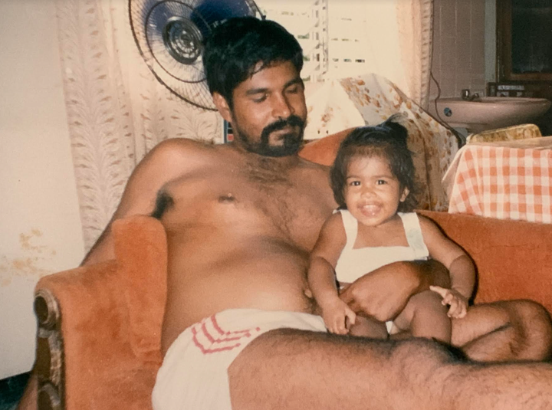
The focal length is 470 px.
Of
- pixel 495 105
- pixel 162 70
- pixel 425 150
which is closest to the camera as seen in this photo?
pixel 162 70

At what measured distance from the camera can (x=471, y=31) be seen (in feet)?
10.7

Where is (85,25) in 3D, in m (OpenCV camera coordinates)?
(-0.60, -0.56, 1.47)

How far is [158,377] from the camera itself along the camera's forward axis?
2.83 feet

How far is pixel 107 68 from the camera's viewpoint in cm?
152

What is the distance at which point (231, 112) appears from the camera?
118cm

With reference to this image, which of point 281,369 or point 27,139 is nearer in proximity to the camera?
point 281,369

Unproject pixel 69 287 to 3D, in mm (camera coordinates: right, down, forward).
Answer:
(-368, 148, 837)

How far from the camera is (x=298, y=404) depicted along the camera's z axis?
0.67 metres

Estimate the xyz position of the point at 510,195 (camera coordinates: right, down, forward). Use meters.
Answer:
(0.61, -0.03, 1.23)

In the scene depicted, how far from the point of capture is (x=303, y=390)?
2.20 ft

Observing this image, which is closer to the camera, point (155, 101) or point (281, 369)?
point (281, 369)

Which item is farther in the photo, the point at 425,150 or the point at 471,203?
the point at 425,150

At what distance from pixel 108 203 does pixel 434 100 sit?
2215 mm

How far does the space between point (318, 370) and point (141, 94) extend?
124 centimetres

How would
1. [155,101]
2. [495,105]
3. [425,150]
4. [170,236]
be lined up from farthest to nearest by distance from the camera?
1. [495,105]
2. [425,150]
3. [155,101]
4. [170,236]

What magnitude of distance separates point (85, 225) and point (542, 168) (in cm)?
137

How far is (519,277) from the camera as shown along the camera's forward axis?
0.99 meters

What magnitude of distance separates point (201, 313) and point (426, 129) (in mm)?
1661

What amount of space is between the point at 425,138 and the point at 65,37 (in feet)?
4.94

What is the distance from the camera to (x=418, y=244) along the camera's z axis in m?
1.02

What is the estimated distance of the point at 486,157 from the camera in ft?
4.26

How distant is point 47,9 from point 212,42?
66 cm
